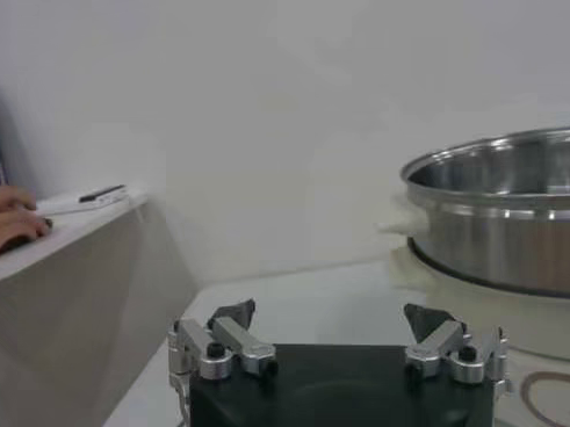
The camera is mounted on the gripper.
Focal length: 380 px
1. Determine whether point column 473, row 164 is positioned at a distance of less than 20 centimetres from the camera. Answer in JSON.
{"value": false}
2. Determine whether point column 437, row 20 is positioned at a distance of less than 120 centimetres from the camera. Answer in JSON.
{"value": true}
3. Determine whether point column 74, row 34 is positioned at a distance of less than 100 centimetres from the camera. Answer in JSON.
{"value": true}
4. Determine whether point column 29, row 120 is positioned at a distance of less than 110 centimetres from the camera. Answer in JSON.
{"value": true}
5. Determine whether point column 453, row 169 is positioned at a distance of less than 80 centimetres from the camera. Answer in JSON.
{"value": true}
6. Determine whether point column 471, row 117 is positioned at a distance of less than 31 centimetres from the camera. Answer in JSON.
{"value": false}
